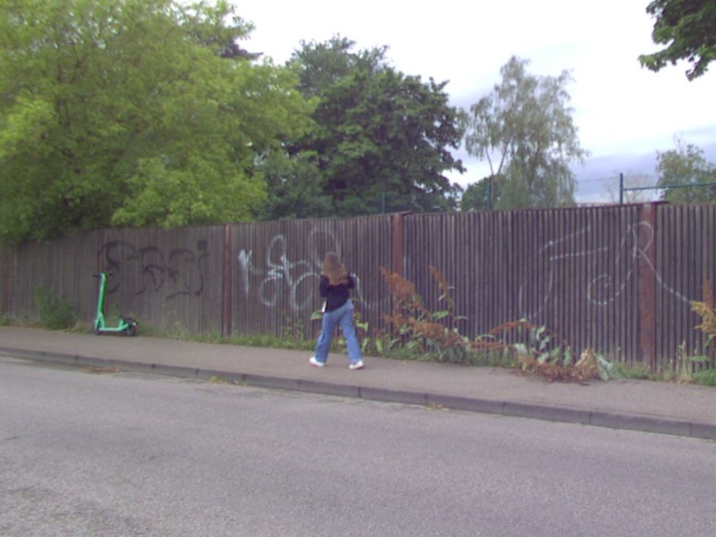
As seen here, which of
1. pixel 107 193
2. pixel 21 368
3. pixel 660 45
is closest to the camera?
pixel 21 368

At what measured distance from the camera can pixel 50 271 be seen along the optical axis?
64.6ft

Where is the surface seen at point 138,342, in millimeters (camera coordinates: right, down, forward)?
(-3903, 1285, 16122)

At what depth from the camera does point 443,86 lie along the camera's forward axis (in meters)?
68.2

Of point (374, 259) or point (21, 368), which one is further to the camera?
point (21, 368)

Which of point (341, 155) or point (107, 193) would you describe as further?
point (341, 155)

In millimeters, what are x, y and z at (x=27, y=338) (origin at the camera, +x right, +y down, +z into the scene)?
(-6276, 1292, 17461)

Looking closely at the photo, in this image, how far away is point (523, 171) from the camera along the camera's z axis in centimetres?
7737

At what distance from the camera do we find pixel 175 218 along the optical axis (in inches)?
615

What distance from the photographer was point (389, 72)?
65.5m

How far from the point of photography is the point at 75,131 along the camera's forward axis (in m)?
16.9

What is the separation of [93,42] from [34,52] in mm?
1394

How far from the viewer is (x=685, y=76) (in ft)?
52.7

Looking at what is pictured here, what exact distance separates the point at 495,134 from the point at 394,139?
55.1 feet

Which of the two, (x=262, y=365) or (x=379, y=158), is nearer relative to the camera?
(x=262, y=365)

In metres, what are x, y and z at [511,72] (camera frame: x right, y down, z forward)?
(14.10, -17.40, 76.77)

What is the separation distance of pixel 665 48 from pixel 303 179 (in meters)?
41.2

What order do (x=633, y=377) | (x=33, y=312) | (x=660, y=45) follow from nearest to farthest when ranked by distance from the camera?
(x=633, y=377), (x=660, y=45), (x=33, y=312)

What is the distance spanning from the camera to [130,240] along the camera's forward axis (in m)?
17.6

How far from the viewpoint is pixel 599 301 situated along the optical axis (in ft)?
34.8

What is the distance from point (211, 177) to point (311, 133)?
17.1 ft

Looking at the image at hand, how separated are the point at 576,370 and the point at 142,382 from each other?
573 cm

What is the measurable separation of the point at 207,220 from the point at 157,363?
5.10 metres
